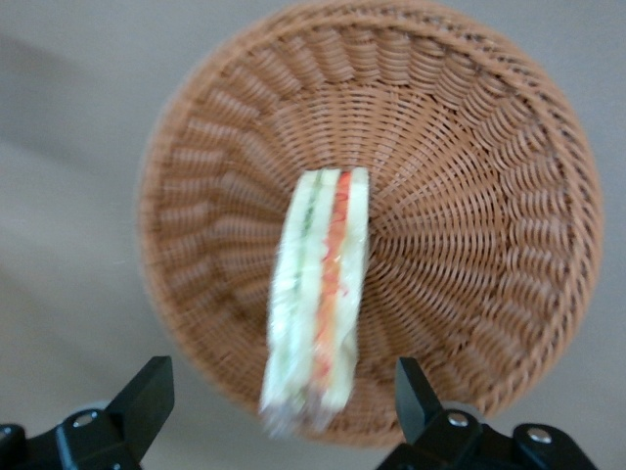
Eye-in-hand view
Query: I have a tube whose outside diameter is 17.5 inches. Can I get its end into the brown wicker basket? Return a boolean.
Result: false
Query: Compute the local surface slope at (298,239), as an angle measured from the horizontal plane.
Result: roughly 48 deg
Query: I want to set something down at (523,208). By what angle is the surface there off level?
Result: roughly 65 deg
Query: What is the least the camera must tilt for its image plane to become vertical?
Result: roughly 74 deg
